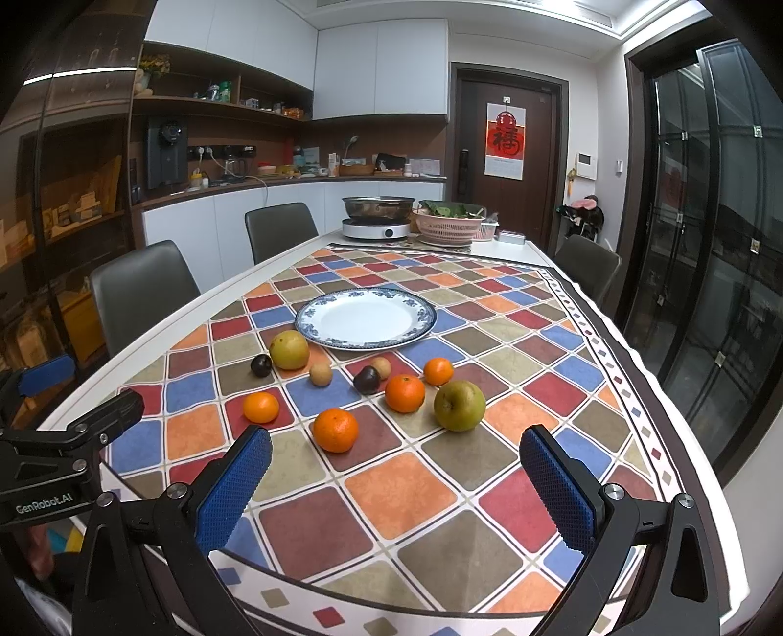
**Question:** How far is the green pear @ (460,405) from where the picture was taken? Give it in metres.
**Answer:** It's roughly 0.254 m from the lens.

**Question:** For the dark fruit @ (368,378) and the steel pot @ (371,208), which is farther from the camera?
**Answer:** The steel pot lies farther out.

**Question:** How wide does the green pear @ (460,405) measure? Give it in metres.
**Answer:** Close to 0.047 m.

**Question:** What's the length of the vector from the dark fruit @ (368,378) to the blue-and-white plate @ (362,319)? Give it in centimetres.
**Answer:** It comes to 17.2 cm.

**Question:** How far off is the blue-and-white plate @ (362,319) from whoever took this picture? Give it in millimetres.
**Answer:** The camera is 464 mm from the blue-and-white plate @ (362,319).

